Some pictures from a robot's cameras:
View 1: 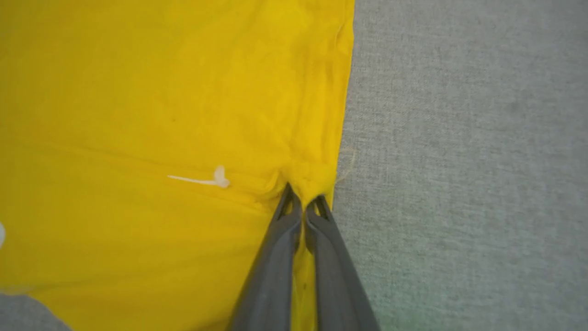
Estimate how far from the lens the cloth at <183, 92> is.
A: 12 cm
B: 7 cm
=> A
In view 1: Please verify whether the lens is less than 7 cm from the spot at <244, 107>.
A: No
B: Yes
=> A
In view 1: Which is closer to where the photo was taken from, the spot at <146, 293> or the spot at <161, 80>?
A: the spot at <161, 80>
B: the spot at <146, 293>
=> B
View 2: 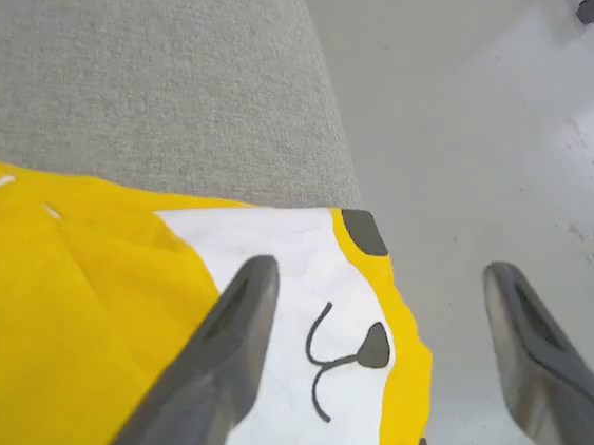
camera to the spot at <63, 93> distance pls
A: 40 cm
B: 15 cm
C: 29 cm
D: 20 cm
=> D
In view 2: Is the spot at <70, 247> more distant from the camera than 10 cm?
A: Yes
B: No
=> A
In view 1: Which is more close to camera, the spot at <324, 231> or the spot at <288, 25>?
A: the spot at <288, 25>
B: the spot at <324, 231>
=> B
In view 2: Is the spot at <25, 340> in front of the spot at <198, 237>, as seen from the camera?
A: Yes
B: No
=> A
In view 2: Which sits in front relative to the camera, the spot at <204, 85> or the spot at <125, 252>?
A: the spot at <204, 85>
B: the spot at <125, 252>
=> B
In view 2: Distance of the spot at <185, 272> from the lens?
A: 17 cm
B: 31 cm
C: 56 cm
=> A
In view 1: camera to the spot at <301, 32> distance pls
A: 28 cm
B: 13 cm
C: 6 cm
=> B
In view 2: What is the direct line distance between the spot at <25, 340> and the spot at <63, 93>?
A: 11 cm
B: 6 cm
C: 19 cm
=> A
